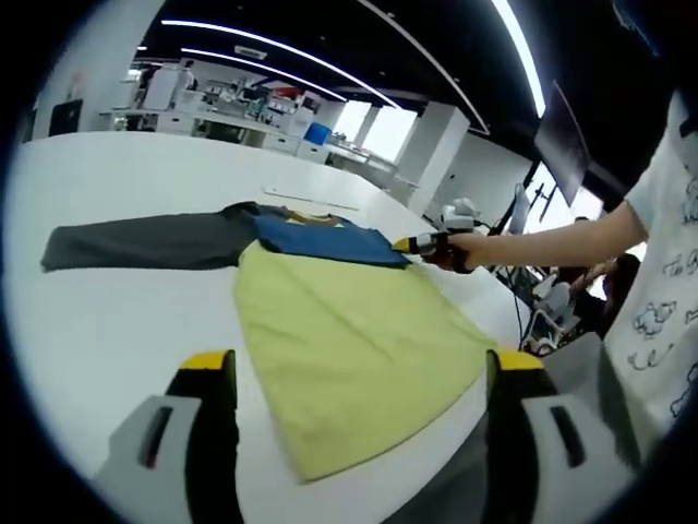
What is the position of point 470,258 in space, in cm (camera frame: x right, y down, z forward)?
(22.9, 0.4, 43.3)

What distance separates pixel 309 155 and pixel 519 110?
354.3cm

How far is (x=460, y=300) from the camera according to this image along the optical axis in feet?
1.514

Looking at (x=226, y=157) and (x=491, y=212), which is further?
(x=491, y=212)

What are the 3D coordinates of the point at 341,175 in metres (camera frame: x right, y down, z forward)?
(-0.088, -0.415, 1.128)

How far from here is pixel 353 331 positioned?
0.846 feet

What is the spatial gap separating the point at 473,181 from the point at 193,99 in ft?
17.625

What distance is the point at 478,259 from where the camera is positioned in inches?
16.58

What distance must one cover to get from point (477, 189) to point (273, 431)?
5521 millimetres

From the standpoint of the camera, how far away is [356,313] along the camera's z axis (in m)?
0.285

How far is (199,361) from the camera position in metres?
0.079

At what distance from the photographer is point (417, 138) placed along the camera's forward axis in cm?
430.5

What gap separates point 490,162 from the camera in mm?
4374

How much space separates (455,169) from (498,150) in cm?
124.6

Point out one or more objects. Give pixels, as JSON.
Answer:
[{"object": "tabletop", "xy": [98, 317]}]

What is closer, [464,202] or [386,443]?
[386,443]

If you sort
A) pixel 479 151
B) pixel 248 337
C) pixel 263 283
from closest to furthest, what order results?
pixel 248 337 < pixel 263 283 < pixel 479 151

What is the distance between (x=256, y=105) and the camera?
187.59 inches
